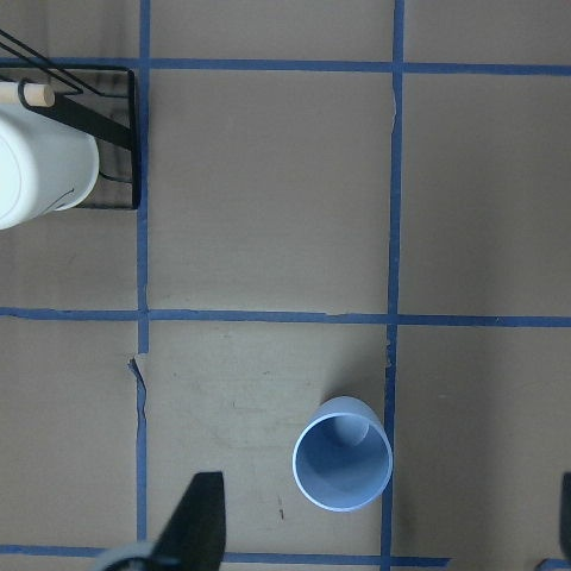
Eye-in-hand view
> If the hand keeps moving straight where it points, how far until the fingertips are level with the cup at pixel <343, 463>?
Still 34.2 cm.
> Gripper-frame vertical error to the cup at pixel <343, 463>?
It's 14.6 cm down.
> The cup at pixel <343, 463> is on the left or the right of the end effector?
Left for the cup at pixel <343, 463>.
